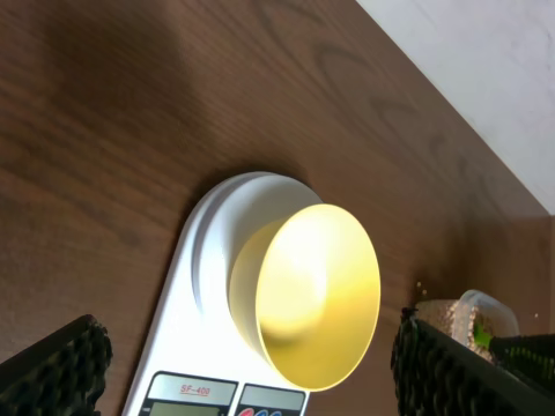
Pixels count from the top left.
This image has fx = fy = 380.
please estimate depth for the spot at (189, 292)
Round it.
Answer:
Looks like 10 in.
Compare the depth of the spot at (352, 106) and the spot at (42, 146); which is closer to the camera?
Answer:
That would be the spot at (42, 146).
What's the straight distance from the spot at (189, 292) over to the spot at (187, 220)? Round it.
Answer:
2 in or so.
